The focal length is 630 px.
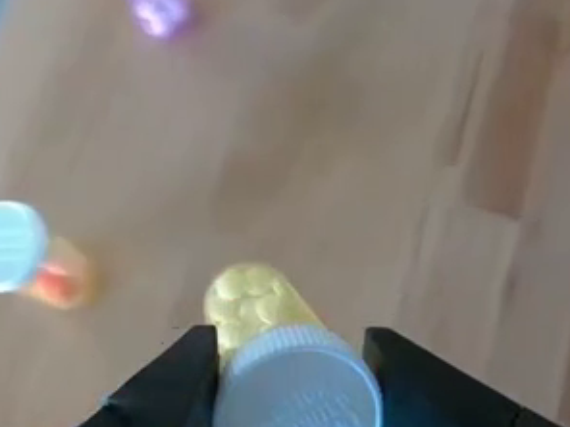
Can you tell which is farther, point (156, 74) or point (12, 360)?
point (156, 74)

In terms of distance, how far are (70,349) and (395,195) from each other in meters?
0.135

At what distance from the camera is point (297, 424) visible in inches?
3.38

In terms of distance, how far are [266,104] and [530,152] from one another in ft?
0.723

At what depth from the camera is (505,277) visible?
38.0 cm

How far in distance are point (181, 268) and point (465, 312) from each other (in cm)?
20.7

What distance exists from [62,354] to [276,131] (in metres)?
0.118

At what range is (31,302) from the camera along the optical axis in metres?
0.230

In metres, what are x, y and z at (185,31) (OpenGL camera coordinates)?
(-0.041, 0.075, -0.259)

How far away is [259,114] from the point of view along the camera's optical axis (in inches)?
9.80

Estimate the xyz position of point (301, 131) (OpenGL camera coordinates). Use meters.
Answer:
(0.006, 0.032, -0.247)

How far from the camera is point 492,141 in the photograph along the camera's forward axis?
40.4 cm

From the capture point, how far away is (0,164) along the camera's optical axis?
0.802 feet

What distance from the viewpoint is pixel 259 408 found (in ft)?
0.279

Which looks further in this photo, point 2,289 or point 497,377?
point 497,377

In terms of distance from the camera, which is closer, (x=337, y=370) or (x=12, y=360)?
(x=337, y=370)

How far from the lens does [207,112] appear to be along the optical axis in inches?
9.82

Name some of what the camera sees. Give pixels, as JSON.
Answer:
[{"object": "yellow bottle", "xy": [260, 306]}]
